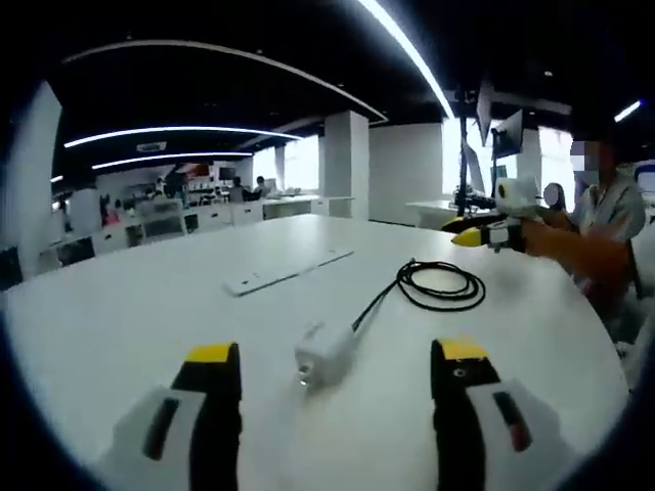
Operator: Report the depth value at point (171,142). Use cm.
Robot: ~406.8 centimeters
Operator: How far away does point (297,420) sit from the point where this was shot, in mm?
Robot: ~117 millimeters
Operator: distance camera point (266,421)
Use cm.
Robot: ~11.3 centimeters
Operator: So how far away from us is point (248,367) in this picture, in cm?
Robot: ~16.7 centimeters
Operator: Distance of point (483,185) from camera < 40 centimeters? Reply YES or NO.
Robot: NO
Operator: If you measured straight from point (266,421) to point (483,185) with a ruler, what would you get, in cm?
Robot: ~121.4 centimeters
